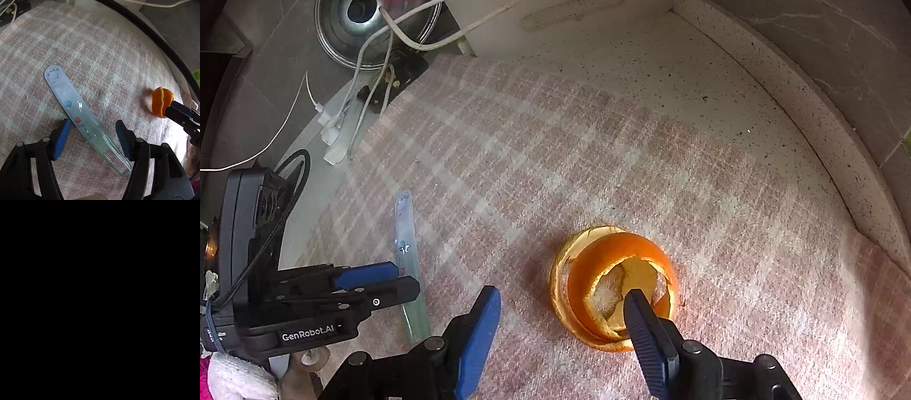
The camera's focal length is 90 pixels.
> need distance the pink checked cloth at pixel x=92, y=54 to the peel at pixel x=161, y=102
189 millimeters
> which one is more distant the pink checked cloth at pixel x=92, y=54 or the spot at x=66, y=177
The pink checked cloth at pixel x=92, y=54
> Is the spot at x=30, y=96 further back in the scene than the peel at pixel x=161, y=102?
No
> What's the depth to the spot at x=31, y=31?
144 millimeters
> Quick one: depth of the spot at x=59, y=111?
153 millimeters
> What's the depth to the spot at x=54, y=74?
159 millimeters
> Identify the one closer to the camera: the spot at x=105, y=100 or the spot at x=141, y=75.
The spot at x=105, y=100
